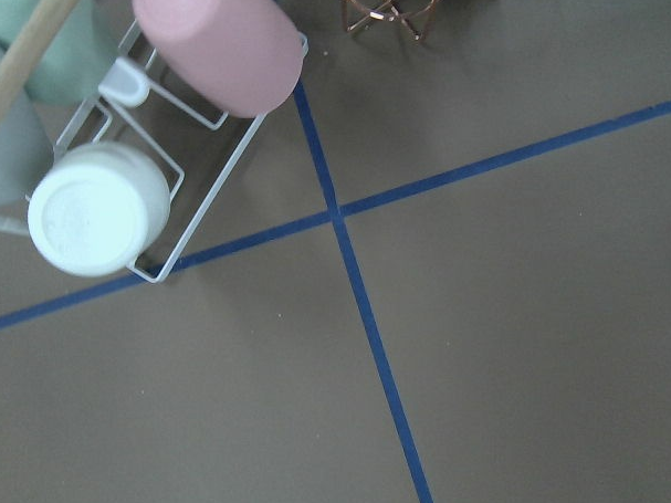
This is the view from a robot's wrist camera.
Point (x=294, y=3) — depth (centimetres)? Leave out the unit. 42.6
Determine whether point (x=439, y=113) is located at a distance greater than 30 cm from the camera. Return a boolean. True
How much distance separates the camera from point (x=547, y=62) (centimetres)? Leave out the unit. 41.8
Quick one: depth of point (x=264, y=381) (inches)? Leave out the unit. 16.3
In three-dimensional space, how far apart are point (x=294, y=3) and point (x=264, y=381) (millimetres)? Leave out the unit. 311
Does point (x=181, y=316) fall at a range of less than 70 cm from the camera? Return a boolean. True
